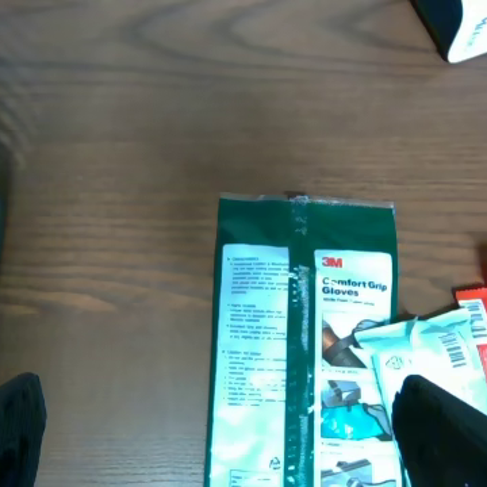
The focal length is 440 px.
By how much, and which way, is the green packet at <307, 264> off to the side of the gripper in meters? A rough figure will do. Reply in plain English.
Answer: About 0.07 m to the right, I think.
How far must the jaws travel forward to reach the level of the green packet at <307, 264> in meters? A rough figure will do. Reply in plain English.
Answer: Roughly 0.22 m.
